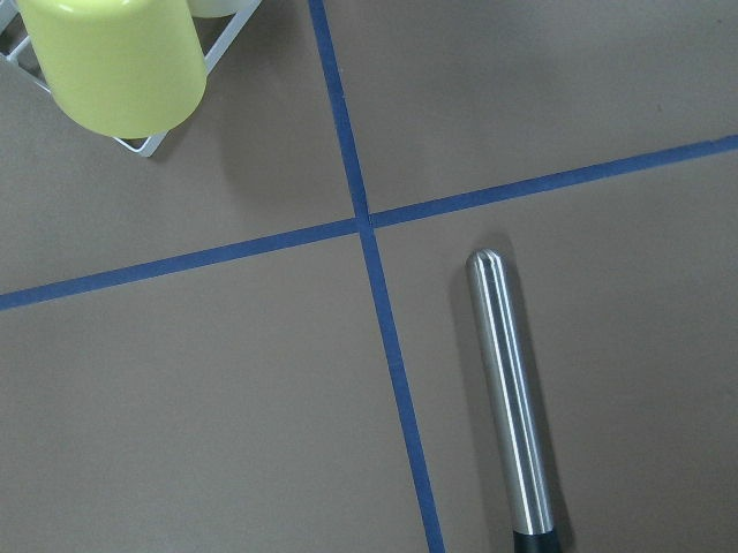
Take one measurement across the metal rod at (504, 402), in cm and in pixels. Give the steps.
Physical size ≈ 2.3 cm
Edges: (491, 405), (528, 398)
Size in the image = √((528 − 491)² + (405 − 398)²) = 38 px
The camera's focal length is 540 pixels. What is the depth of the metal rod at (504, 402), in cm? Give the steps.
Depth = focal length × physical size ÷ size in the image = 540 × 2.3 ÷ 38 = 32.7 cm
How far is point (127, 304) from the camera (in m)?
0.346
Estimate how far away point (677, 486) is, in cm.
34.4
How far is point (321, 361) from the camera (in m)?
0.346
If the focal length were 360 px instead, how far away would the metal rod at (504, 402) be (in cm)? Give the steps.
Depth = focal length × physical size ÷ size in the image = 360 × 2.3 ÷ 38 = 21.8 cm
